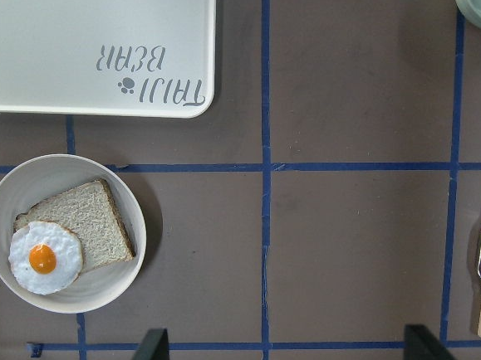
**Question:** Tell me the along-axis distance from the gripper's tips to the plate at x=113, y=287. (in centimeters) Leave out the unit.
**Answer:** 32.5

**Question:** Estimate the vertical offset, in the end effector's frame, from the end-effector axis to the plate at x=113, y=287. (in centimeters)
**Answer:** down by 9.6

